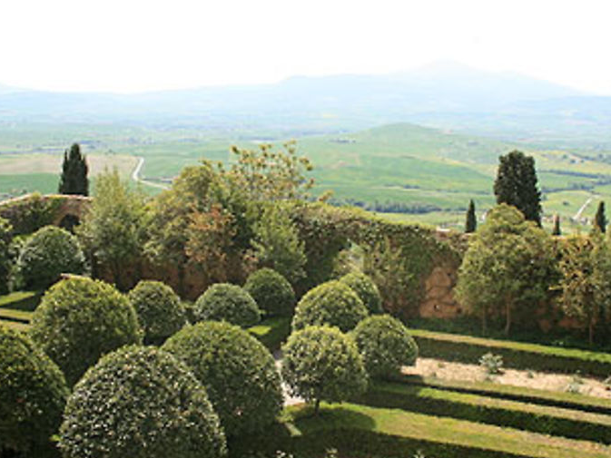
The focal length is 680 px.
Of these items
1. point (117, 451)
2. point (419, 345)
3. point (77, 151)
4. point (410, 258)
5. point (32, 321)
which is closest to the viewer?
point (117, 451)

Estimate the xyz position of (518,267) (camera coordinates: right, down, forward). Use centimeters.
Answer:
(572, 105, 1790)

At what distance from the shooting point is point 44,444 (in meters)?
10.4

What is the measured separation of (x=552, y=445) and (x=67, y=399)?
792 cm

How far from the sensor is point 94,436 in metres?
8.84

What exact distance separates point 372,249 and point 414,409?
7915mm

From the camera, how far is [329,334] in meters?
12.5

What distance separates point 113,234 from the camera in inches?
819

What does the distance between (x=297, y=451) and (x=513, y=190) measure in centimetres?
1324

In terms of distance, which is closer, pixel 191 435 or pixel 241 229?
pixel 191 435

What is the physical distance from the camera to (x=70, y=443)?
29.4ft

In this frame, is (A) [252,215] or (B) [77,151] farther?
(B) [77,151]

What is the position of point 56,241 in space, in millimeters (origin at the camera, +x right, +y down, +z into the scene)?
(-7088, 368, 19793)

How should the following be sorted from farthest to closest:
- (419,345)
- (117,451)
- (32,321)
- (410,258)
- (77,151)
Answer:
1. (77,151)
2. (410,258)
3. (419,345)
4. (32,321)
5. (117,451)

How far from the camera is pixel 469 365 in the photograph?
1669 centimetres

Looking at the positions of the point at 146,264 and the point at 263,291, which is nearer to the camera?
the point at 263,291

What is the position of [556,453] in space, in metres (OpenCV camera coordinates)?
(4.19, 3.75, 11.10)

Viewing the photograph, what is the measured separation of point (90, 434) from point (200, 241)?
442 inches

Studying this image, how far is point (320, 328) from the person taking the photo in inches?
500

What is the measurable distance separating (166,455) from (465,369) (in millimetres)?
9388

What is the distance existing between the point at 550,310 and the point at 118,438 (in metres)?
13.5

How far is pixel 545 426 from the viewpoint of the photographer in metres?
12.5

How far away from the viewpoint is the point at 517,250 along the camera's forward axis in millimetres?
17766
